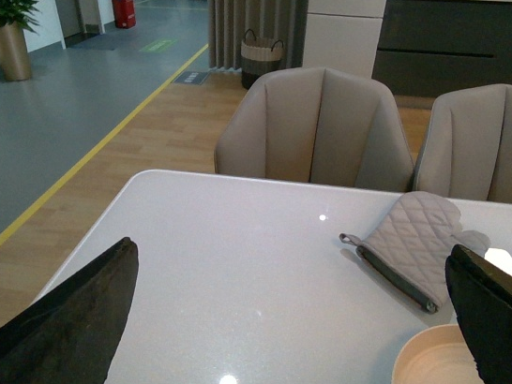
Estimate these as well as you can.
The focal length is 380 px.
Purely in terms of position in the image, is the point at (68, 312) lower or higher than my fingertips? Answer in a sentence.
The point at (68, 312) is lower in the image.

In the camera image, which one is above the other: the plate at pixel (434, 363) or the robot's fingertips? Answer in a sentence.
The robot's fingertips appear above the plate at pixel (434, 363) in the camera image.

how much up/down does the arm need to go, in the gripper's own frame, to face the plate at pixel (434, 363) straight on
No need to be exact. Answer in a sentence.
Jog 33 cm down.

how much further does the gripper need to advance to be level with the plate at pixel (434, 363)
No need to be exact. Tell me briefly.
Approx. 18 cm.

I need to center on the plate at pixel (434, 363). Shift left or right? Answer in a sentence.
I'd say right.

